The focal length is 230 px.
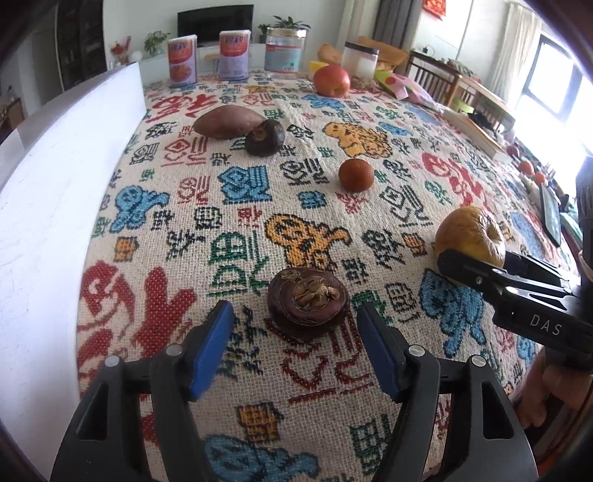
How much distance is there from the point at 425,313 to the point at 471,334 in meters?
0.052

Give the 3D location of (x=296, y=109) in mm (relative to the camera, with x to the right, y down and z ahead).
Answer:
(5, -204, 300)

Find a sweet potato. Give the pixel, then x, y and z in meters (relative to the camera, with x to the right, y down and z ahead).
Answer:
(228,121), at (-0.069, -0.131, 0.209)

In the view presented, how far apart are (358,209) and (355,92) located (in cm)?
39.6

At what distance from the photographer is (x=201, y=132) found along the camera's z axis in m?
0.210

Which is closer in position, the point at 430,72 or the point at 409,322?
the point at 409,322

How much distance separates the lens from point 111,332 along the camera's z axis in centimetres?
10.3

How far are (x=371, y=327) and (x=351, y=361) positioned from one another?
0.139 ft

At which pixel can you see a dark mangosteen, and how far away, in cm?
(308, 297), 11.3 cm

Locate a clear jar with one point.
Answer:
[360,63]

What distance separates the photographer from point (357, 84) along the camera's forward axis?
430 mm

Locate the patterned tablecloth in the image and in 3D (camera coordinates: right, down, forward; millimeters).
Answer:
(237, 223), at (-41, -16, 164)

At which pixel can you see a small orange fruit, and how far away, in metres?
[356, 174], 0.183 metres

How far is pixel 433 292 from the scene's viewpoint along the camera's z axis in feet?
0.481

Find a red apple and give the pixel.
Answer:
[331, 81]

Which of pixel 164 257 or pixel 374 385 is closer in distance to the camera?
pixel 374 385

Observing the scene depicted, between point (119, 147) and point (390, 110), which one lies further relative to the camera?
point (390, 110)

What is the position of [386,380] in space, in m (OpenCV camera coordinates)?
(0.032, 0.047, 0.065)

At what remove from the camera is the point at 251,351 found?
115mm

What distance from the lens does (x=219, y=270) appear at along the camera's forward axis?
0.461 ft

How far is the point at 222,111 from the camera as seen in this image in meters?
0.206

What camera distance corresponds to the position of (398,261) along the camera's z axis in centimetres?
16.0

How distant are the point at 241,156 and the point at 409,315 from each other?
203mm
